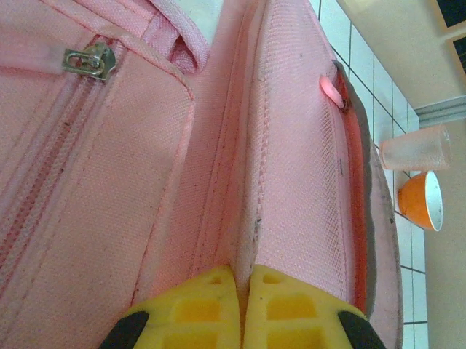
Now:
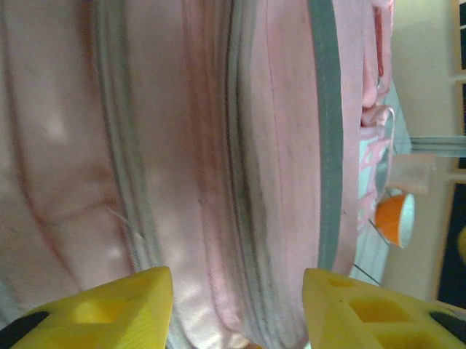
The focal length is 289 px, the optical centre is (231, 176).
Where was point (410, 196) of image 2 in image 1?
[430, 174]
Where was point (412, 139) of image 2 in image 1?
[417, 110]
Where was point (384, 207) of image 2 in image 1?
[405, 192]
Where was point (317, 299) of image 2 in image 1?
on the gripper
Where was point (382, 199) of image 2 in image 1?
[401, 184]
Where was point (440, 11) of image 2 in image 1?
out of view
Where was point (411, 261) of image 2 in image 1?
[453, 239]
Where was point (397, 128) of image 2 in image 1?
[395, 104]
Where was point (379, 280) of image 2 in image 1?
[423, 268]
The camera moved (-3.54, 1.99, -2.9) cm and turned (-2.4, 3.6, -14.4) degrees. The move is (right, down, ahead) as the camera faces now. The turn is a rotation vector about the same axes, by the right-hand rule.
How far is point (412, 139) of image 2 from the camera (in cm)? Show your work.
Same point in image 1: (417, 110)
Lens distortion: small
Without the rotation = (417, 110) rotated by (2.4, -3.6, 14.4) degrees = (405, 145)
Parallax in x = 405 - 412 = -7 px, too small to triangulate
Depth ≈ 83.8 cm
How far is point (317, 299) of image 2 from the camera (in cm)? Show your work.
Same point in image 1: it moves with the camera, so can't triangulate
Depth ≈ 8.0 cm
